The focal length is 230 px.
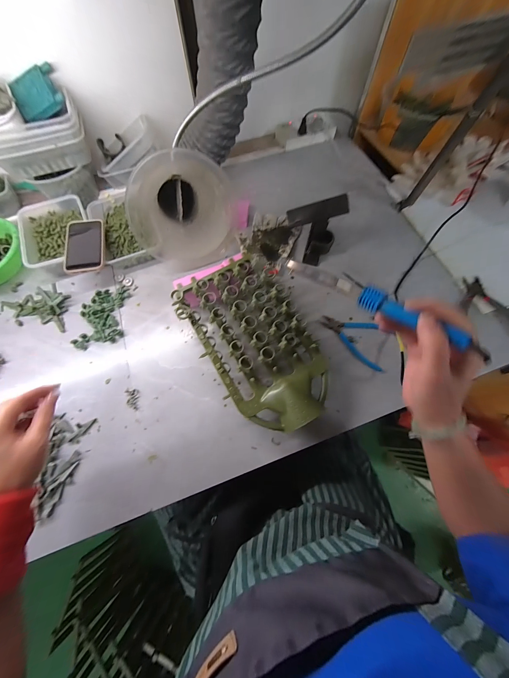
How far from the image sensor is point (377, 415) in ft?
1.40

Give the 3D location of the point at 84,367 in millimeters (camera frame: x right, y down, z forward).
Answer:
(-352, 59, 479)

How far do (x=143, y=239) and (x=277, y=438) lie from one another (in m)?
0.47

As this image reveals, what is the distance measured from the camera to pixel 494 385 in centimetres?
65.3

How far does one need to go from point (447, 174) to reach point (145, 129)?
0.82m

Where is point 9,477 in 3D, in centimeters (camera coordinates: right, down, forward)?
(-27.6, 15.6, 26.1)

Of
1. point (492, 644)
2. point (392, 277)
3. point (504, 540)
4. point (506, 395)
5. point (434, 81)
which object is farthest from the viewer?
point (434, 81)

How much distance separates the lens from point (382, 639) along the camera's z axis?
174 millimetres

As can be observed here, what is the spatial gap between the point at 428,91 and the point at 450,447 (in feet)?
3.52

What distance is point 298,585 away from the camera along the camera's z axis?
22.6cm

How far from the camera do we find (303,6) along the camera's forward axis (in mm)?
574

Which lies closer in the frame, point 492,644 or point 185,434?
point 492,644

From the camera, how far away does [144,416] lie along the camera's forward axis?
1.456ft

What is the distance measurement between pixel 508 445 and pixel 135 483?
950mm

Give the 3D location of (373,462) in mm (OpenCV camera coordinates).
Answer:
(532, 551, 1037)

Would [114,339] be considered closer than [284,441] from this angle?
No

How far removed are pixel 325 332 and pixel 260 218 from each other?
1.174ft

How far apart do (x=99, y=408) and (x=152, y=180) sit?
1.513 feet

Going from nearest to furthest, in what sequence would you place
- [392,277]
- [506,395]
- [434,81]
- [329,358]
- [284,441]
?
[284,441] < [329,358] < [392,277] < [506,395] < [434,81]

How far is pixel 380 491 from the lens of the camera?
1.538ft

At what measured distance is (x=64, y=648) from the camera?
641mm

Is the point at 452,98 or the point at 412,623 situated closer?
the point at 412,623

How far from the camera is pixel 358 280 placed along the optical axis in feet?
1.80
